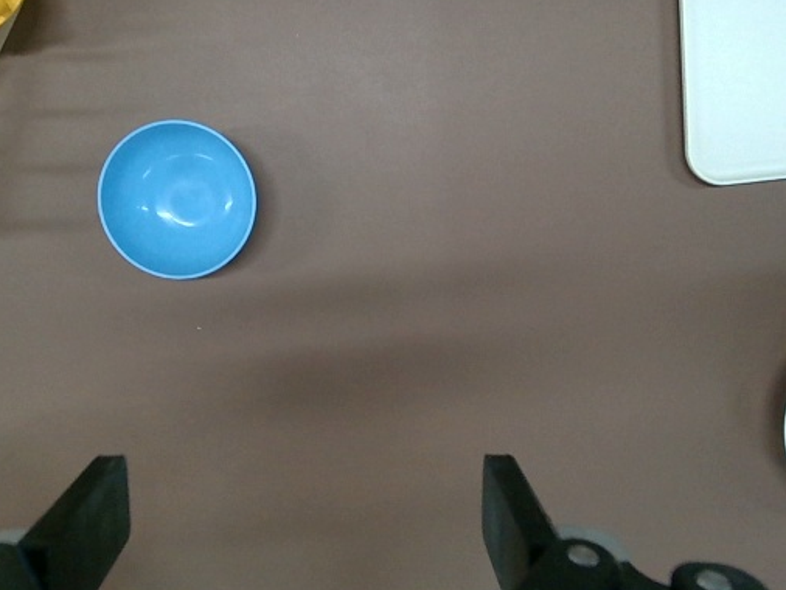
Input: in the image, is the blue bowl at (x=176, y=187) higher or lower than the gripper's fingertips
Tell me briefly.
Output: In the image, the blue bowl at (x=176, y=187) appears higher than the gripper's fingertips.
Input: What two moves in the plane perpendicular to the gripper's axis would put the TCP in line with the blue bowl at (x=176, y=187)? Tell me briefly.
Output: Move the gripper 14.2 centimeters left and 7.8 centimeters up.
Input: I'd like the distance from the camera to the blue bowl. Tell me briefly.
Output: The camera is 54.0 centimeters from the blue bowl.
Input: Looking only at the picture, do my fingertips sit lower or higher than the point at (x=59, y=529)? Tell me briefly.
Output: The fingertips are higher in the picture.
